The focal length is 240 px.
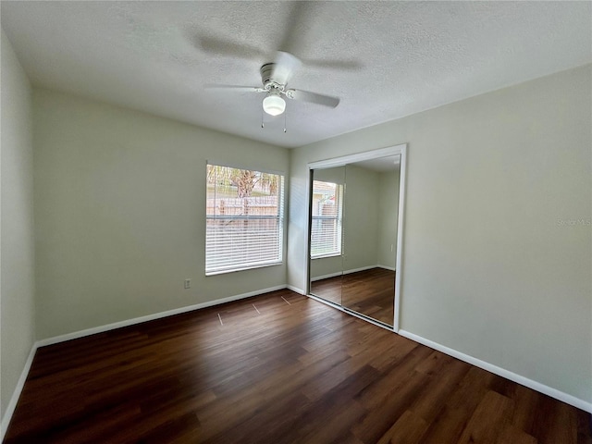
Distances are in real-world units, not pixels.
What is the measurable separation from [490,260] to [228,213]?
308cm

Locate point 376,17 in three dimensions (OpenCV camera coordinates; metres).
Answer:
(0.45, -1.16, 1.34)

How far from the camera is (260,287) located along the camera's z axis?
3.89 meters

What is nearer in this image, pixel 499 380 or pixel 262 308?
pixel 499 380

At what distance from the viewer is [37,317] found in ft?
7.42

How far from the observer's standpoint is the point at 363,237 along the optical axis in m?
4.56

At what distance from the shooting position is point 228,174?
11.4 feet

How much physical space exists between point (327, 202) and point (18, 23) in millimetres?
3580

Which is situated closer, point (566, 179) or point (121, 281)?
point (566, 179)

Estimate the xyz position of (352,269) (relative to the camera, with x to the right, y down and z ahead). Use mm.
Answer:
(1100, 921, 4598)

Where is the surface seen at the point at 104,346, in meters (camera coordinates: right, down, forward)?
(-1.88, 1.22, 2.33)

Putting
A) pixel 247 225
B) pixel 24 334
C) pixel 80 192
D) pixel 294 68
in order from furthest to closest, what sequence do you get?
pixel 247 225 → pixel 80 192 → pixel 24 334 → pixel 294 68

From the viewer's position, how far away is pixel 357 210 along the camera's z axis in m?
4.41

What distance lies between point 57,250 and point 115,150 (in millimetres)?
1150

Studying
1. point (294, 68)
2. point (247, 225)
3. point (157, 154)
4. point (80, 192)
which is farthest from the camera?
point (247, 225)

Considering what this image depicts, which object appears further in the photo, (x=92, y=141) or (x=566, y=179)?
(x=92, y=141)

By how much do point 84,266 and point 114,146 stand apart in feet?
4.29

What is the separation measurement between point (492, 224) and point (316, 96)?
1.87m

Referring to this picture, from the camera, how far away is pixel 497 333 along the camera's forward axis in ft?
6.80

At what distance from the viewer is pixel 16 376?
1.68m

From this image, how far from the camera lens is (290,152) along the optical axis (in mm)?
4152

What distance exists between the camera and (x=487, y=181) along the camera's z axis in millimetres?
2115

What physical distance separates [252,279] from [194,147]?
6.94 feet
